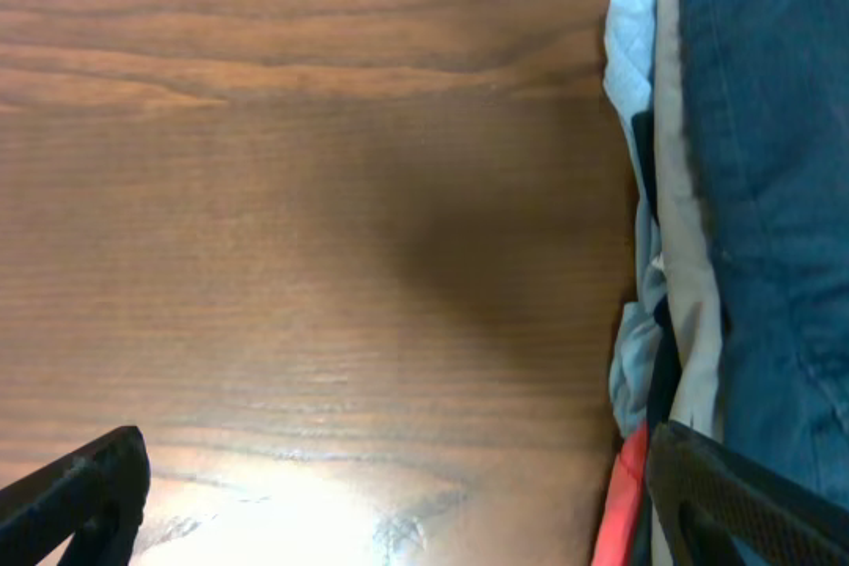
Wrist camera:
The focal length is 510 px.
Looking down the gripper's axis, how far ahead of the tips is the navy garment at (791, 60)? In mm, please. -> ~152 millimeters
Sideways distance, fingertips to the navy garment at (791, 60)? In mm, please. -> right 160 millimeters
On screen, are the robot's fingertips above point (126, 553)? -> yes
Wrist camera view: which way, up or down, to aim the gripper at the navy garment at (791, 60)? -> up
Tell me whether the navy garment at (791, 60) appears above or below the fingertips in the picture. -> above
